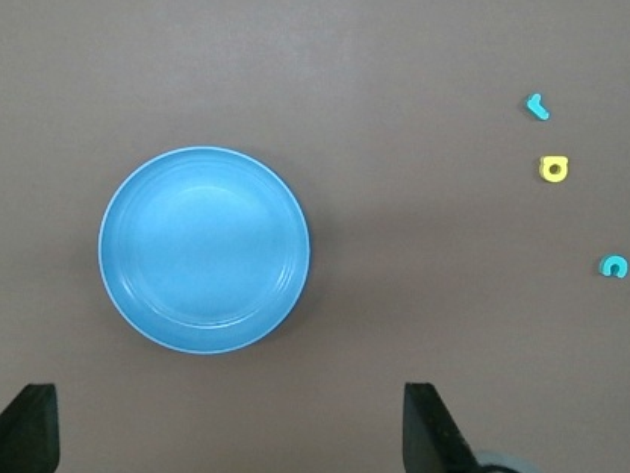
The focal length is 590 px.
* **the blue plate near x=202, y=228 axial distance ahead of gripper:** 40.5 centimeters
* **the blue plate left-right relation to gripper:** left
